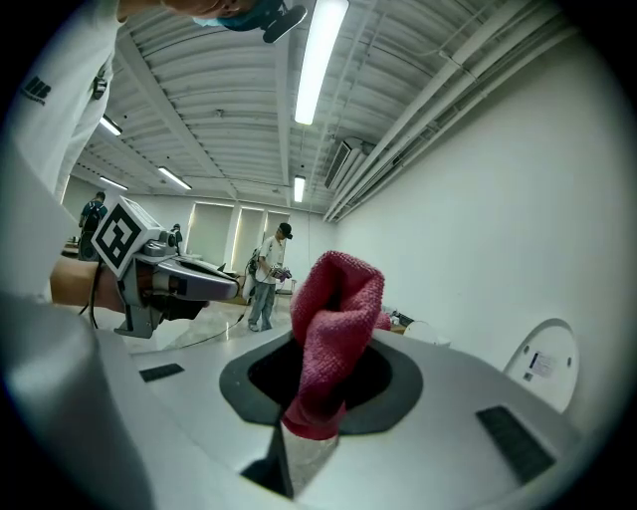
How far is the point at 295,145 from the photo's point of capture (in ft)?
6.758

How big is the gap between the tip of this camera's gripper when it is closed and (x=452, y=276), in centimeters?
138.1

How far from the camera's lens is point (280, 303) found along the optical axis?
3.678 m

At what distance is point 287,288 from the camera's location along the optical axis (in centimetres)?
453.7

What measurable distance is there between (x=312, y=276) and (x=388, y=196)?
238.6 cm

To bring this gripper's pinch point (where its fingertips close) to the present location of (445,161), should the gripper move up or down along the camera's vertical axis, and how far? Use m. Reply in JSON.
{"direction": "up", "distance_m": 0.919}

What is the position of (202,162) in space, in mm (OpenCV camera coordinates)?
(-2301, -1755, 2236)

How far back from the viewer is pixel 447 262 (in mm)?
1041

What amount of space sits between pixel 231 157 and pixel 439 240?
355.9 centimetres

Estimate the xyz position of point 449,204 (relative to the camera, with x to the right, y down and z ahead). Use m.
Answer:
(1.136, -0.421, 1.051)

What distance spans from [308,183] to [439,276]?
10.130 ft

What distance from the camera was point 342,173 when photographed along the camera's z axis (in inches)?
92.90

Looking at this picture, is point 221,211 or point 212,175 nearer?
point 212,175

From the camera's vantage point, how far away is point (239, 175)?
10.318 feet

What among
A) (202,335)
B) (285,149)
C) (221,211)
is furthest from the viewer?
(221,211)

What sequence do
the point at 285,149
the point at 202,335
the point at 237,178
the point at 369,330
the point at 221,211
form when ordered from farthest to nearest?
the point at 221,211 → the point at 237,178 → the point at 285,149 → the point at 202,335 → the point at 369,330

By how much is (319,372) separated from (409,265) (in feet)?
5.765

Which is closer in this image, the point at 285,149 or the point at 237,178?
the point at 285,149

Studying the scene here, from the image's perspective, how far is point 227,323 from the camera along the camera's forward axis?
2079 millimetres

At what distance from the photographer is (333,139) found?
1.792m

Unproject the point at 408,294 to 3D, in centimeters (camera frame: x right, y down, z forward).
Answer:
(94.8, 44.9, 145.1)

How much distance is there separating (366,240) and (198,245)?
505.5cm

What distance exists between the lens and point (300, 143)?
2008mm

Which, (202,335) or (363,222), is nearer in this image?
(202,335)

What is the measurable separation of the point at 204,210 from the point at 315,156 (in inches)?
168.21

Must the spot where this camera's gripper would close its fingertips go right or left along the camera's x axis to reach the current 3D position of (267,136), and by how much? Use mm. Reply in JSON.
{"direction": "left", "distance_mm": 798}

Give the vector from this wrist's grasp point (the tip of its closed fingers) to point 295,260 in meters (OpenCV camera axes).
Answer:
(-0.775, 0.194, 4.523)
